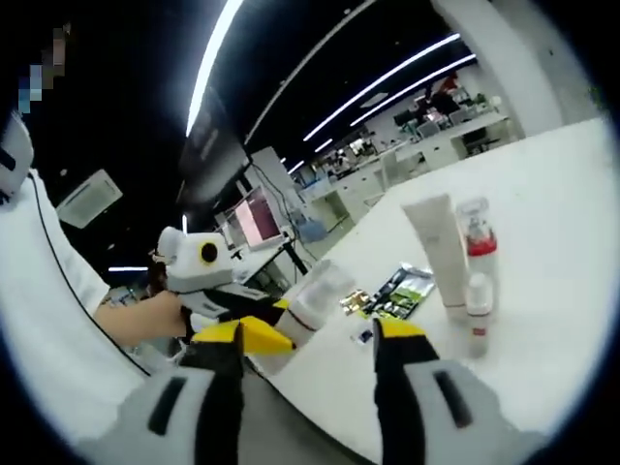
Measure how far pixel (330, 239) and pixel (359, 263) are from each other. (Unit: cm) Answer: 291.2cm
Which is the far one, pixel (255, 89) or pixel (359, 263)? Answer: Pixel (255, 89).
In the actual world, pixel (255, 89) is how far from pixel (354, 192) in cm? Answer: Roughly 223.4cm.
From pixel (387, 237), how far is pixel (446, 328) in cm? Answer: ~41.2cm
